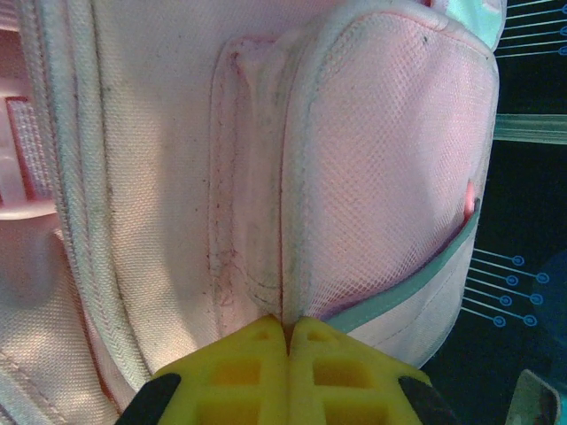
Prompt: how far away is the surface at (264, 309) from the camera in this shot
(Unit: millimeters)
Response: Approximately 95 millimeters.

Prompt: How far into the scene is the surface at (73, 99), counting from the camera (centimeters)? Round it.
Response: I'd say 7 centimeters.

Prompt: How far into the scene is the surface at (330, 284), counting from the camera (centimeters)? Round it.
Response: Somewhere near 10 centimeters.

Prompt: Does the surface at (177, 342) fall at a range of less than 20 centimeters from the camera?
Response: Yes

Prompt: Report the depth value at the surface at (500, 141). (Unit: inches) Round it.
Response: It's roughly 27 inches from the lens.

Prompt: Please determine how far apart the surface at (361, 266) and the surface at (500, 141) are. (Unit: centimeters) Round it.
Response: Roughly 72 centimeters in a straight line.

